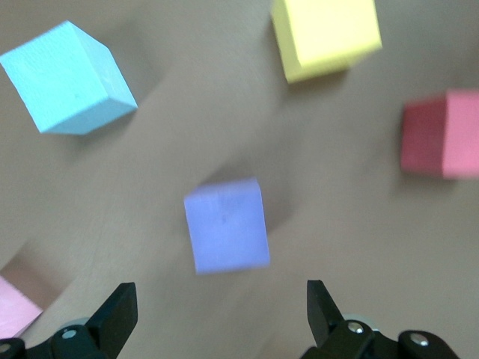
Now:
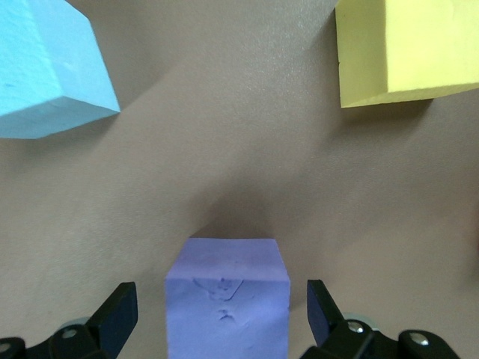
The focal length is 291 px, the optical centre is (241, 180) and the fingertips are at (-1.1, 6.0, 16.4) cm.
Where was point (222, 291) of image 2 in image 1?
[221, 204]
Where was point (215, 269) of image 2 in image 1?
[215, 194]
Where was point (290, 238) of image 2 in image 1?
[265, 175]
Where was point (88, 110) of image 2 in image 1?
[120, 107]
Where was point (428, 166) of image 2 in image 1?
[355, 113]
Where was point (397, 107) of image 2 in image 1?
[326, 76]
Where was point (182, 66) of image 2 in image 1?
[175, 69]
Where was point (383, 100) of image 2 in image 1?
[310, 73]
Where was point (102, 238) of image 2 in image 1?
[137, 195]
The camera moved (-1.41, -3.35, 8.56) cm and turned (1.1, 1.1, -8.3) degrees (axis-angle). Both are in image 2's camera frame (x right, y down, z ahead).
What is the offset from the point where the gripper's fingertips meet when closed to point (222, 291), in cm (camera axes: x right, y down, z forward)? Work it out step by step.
Match in image 1: (221, 204)
Lens distortion: small
Corrected for the turn = (221, 204) rotated by (-1.1, -1.1, 8.3) degrees = (212, 206)
Shift in y = 206 - 291 = -85 px
Pixels from centre = 206 - 180 = 26 px
Depth = (focal length · move down - pixels from centre · move ahead) / shift = (291 · (-3.35) - 26 · 8.56) / (-85) = (-974.85 - 222.56) / (-85) = -1197.41 / (-85) = 14.1 cm
Right of the camera = (x - centre x) · depth / focal length = (222 - 241) · 14.1 / 291 = -0.9 cm
Down from the camera = (y - centre y) · depth / focal length = (291 - 180) · 14.1 / 291 = 5.4 cm
Offset = (right, down, depth) - fingertips = (-0.9, 5.4, 14.1) - (-1.1, 6.0, 16.4) = (0.2, -0.6, -2.3) cm
If I closed now, would that point be between the fingertips? yes
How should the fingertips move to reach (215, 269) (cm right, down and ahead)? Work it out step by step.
Match in image 1: (215, 194)
Lens distortion: small
Corrected for the turn = (215, 194) rotated by (-1.1, -1.1, 8.3) degrees = (207, 195)
Shift in y = 195 - 269 = -74 px
Pixels from centre = 195 - 180 = 15 px
Depth = (focal length · move down - pixels from centre · move ahead) / shift = (291 · (-3.35) - 15 · 8.56) / (-74) = (-974.85 - 128.4) / (-74) = -1103.25 / (-74) = 14.9 cm
Right of the camera = (x - centre x) · depth / focal length = (215 - 241) · 14.9 / 291 = -1.3 cm
Down from the camera = (y - centre y) · depth / focal length = (269 - 180) · 14.9 / 291 = 4.6 cm
Offset = (right, down, depth) - fingertips = (-1.3, 4.6, 14.9) - (-1.1, 6.0, 16.4) = (-0.2, -1.4, -1.5) cm
If I closed now, would that point be between the fingertips? maybe
